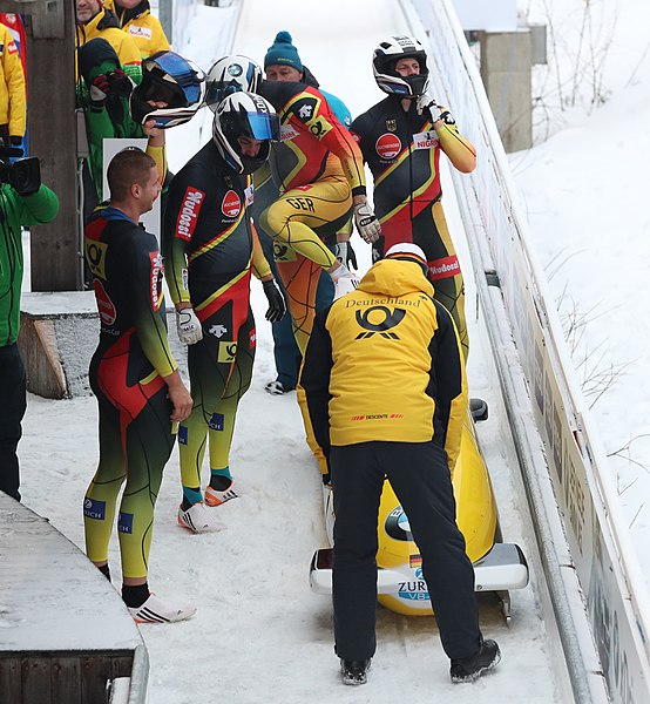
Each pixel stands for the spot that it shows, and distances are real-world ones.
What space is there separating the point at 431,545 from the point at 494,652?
0.49m

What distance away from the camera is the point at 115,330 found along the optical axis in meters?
10.4

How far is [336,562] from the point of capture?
9.61m

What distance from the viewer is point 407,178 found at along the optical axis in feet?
45.4

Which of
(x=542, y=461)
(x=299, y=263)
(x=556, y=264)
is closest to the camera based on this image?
(x=542, y=461)

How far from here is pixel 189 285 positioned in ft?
39.7

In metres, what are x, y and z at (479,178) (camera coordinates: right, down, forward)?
(1.03, -1.15, 17.66)

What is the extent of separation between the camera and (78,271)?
16667 millimetres

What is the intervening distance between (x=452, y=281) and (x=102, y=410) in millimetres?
3593

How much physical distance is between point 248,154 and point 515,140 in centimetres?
2364

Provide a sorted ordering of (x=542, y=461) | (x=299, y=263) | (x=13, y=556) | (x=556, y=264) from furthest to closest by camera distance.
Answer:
1. (x=556, y=264)
2. (x=299, y=263)
3. (x=542, y=461)
4. (x=13, y=556)

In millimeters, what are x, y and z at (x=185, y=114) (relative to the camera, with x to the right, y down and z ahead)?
(-629, -1075, 12016)

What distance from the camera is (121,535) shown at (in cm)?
1045

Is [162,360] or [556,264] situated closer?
[162,360]

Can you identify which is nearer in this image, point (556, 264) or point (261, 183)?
point (261, 183)

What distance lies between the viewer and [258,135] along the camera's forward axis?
1163 centimetres

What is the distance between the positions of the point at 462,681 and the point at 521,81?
25.3 m

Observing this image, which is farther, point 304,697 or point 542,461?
point 542,461

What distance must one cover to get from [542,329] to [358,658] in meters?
2.18

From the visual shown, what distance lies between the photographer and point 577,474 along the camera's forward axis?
31.4 ft

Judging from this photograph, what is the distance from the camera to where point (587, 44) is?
147ft

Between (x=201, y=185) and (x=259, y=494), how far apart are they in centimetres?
204

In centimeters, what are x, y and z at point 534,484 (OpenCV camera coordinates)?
(90, 57, 1141)
